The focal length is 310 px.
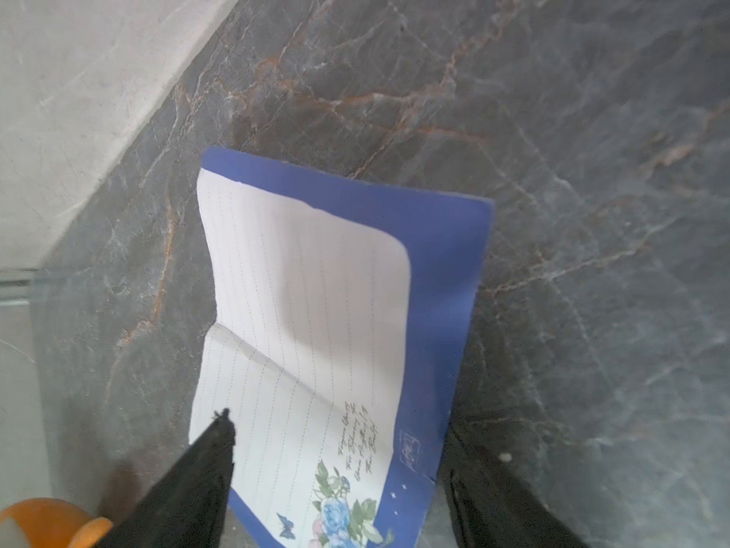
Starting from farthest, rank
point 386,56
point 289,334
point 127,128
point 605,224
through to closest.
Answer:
point 127,128 > point 289,334 > point 386,56 > point 605,224

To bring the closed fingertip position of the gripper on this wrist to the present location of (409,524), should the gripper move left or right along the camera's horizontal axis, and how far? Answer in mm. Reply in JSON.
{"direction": "right", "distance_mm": 23}

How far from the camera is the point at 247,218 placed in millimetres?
133

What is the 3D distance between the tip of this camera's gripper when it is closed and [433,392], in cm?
3.3

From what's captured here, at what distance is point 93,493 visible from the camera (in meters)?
0.230

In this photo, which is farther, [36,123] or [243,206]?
[36,123]

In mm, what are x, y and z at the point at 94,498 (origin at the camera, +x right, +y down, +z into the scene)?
(-215, 167, 229)

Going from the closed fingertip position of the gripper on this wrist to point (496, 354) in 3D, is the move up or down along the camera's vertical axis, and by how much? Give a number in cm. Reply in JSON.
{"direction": "up", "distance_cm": 2.6}

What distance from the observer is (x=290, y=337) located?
125 mm

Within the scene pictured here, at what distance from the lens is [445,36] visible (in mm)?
91

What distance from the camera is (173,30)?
156 millimetres

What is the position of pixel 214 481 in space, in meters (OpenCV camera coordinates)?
(-0.041, 0.053, 0.081)

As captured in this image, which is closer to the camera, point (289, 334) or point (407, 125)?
point (407, 125)

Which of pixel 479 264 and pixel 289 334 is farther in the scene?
pixel 289 334

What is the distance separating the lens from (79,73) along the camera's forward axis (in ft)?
0.574

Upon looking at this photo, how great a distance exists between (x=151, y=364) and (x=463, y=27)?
0.220m

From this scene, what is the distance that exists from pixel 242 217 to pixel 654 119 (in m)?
0.134

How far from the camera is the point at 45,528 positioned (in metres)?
0.190

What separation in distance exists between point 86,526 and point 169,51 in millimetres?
283

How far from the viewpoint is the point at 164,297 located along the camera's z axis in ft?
0.558

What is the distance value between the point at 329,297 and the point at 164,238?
12.0 cm

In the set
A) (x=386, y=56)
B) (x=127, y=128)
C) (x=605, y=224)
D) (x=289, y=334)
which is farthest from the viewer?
(x=127, y=128)

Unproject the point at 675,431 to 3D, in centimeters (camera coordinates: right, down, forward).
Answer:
(6.7, 3.2, 7.5)

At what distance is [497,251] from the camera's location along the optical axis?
88 millimetres

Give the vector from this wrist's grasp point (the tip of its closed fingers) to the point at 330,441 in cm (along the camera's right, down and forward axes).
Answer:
(-0.5, 1.3, 2.2)

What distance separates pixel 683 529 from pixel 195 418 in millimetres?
182

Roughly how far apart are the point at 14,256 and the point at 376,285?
1.540ft
